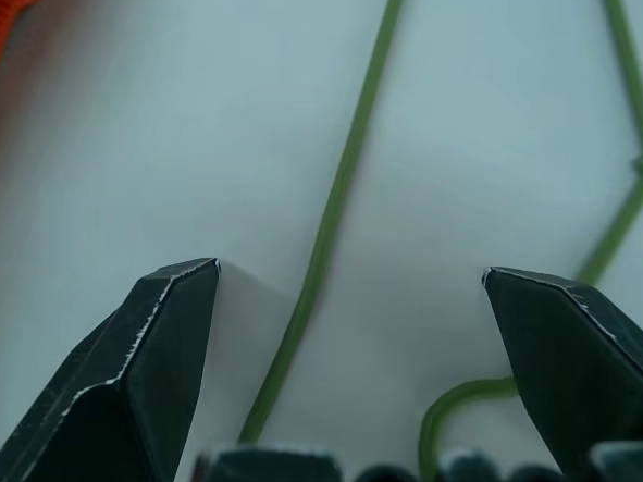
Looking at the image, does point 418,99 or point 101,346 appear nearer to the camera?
point 101,346

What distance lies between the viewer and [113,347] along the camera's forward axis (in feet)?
0.198

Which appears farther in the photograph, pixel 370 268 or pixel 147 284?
pixel 370 268

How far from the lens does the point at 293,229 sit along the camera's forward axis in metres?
0.107

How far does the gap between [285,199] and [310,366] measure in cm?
4.1

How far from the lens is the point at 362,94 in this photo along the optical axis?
0.372 ft

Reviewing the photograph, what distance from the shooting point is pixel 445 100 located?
11.5 cm

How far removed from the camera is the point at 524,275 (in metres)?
0.086

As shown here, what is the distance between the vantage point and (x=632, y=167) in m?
0.110

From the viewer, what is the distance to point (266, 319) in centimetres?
10.2

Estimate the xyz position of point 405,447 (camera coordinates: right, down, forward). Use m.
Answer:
(0.019, 0.047, 0.096)

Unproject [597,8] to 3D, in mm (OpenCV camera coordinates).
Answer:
(75, -63, 116)

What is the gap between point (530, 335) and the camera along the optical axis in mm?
82

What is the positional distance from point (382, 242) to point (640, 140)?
0.073 metres

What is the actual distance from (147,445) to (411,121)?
0.308 ft

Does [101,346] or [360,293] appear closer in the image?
[101,346]

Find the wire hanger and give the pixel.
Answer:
(328, 222)
